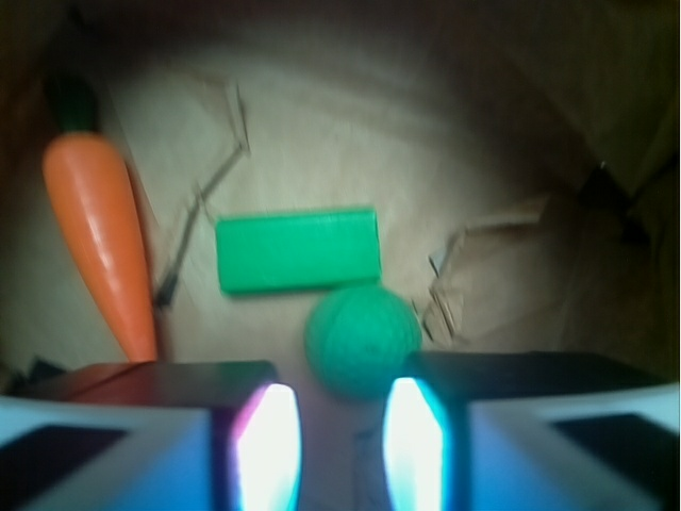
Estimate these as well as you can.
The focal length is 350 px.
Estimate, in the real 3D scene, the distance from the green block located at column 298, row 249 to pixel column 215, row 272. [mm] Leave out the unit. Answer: 38
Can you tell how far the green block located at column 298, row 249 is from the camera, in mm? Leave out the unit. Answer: 132
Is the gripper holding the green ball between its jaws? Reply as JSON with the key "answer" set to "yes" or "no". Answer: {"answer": "no"}
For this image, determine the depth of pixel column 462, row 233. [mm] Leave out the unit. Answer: 144
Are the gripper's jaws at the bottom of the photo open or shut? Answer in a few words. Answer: Open
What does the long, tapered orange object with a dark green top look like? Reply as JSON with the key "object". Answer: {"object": "carrot"}
